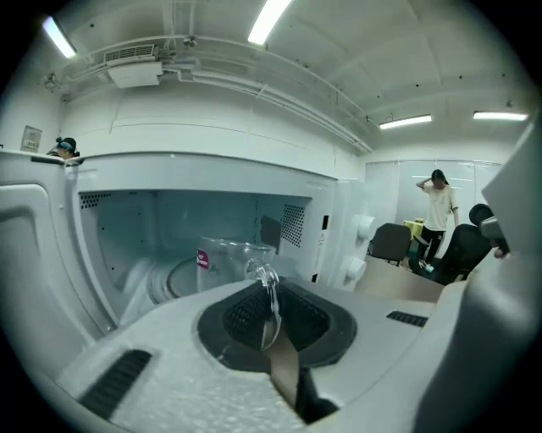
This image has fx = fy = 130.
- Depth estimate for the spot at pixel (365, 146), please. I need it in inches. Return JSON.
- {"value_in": 119.4}
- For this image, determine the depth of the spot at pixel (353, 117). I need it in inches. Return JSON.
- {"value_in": 100.6}
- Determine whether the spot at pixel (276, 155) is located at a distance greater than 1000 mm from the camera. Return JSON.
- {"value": true}
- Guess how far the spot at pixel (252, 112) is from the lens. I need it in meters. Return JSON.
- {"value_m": 2.132}
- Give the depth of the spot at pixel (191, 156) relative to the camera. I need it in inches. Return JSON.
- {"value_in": 3.8}
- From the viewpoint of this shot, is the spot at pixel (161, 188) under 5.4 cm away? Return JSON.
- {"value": false}
